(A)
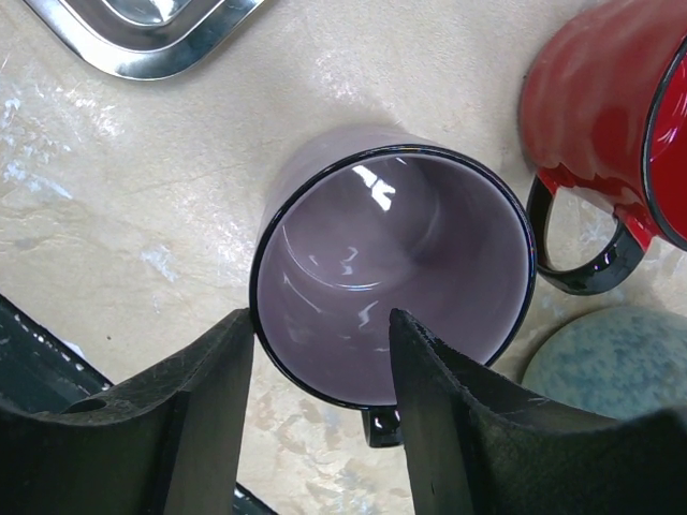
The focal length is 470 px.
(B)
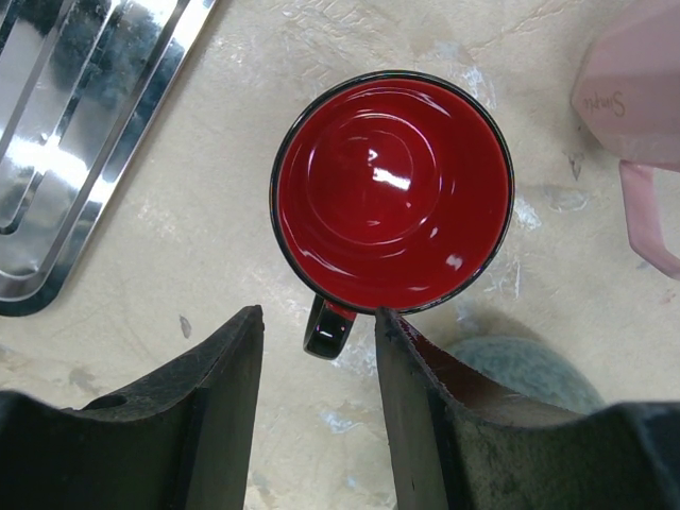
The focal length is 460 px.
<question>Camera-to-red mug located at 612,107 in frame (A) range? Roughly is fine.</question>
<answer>0.15 m</answer>
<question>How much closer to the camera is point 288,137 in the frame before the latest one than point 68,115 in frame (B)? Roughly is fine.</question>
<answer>0.03 m</answer>
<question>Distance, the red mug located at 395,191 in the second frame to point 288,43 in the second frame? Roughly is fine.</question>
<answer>0.09 m</answer>
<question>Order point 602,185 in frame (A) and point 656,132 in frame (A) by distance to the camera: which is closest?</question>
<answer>point 602,185 in frame (A)</answer>
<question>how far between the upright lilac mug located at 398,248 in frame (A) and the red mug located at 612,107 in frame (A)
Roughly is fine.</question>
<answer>0.10 m</answer>
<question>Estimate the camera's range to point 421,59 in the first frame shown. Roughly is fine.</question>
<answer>0.20 m</answer>
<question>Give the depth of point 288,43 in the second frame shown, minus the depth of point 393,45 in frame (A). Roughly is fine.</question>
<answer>0.03 m</answer>
